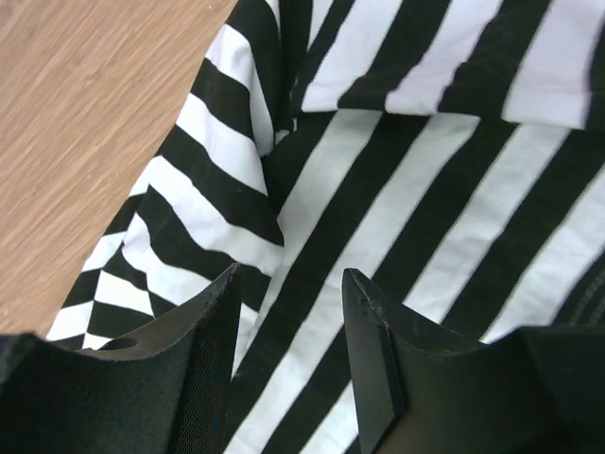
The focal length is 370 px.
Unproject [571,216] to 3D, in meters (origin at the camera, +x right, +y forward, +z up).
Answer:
(0.118, 0.161, 0.006)

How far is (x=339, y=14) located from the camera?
0.553 ft

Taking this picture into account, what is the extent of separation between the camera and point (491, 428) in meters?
0.044

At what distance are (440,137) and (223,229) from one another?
0.110m

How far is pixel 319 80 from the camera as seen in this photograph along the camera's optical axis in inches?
6.58

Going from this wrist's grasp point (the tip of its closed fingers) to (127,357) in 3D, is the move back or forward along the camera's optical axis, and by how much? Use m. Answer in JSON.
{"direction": "back", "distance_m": 0.089}

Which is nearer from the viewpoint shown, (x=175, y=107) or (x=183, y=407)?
(x=183, y=407)

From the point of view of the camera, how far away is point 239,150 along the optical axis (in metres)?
0.162

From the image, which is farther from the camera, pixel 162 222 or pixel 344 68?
pixel 162 222

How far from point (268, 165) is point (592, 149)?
0.146 metres

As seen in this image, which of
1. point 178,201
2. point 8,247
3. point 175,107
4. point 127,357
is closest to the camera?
point 127,357

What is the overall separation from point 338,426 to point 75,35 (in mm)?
284

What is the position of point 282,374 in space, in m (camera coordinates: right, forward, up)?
(-0.012, 0.208, -0.082)

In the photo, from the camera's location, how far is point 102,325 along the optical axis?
0.698 feet

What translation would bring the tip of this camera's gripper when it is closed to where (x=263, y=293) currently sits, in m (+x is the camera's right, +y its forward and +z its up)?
(-0.017, 0.037, -0.014)

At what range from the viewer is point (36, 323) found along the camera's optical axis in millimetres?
269

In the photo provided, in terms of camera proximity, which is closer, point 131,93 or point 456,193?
point 456,193

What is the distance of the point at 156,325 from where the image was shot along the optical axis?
0.284ft

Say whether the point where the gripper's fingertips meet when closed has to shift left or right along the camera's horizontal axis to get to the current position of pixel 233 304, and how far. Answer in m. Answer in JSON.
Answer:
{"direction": "left", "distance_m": 0.019}

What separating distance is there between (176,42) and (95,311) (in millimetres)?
163

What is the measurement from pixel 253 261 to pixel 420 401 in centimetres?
12.5

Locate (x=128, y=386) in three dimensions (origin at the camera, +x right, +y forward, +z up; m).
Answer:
(-0.022, 0.047, -0.020)

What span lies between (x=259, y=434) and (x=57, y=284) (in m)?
0.174

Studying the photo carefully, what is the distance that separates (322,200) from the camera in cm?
19.2

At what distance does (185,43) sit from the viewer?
0.210 meters

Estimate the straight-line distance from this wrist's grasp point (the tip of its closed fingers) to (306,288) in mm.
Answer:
52

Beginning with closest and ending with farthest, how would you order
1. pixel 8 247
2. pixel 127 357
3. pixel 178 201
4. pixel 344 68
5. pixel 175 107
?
pixel 127 357
pixel 344 68
pixel 178 201
pixel 175 107
pixel 8 247
